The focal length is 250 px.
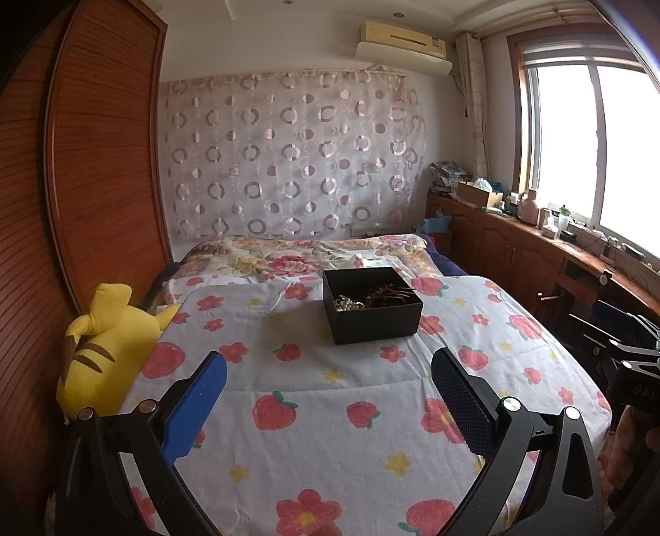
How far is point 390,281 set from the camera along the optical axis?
0.444 m

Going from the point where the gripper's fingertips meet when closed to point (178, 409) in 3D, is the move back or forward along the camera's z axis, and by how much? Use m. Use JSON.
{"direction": "back", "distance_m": 0.065}

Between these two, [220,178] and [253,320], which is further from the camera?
[220,178]

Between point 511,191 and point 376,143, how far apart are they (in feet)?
4.019

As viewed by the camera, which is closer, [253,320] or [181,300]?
[253,320]

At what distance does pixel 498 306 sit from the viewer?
0.428 metres

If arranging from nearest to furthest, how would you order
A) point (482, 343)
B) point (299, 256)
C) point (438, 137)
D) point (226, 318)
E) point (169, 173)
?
point (482, 343)
point (226, 318)
point (299, 256)
point (169, 173)
point (438, 137)

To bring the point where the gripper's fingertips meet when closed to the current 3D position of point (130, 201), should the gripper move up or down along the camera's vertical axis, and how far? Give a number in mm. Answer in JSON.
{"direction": "up", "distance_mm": 370}

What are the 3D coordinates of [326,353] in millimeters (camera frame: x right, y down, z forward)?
(-5, 99, 335)

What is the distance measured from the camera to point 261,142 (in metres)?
1.801

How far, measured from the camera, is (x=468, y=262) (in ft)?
5.761

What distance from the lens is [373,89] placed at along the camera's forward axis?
66.96 inches

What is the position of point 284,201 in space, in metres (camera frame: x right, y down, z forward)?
(-0.385, -0.674, 2.067)

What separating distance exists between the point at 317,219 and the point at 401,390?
2.039 m

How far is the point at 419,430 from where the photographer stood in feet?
0.729

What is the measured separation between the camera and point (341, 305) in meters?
0.402

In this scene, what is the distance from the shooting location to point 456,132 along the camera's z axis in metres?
1.953

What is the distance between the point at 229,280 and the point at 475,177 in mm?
2111

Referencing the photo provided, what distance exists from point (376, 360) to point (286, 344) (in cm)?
12.7

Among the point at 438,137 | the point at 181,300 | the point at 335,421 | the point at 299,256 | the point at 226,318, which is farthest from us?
the point at 438,137

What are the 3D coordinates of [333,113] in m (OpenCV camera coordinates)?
(0.032, -1.388, 1.774)

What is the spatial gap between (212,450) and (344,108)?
7.422ft

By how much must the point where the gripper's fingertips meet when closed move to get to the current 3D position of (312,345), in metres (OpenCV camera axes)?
(-0.024, 0.057, 0.219)

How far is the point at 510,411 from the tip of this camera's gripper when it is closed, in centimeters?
9.4

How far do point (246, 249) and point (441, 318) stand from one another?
46.54 inches

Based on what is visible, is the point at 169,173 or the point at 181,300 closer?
the point at 181,300

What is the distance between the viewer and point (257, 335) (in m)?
0.366
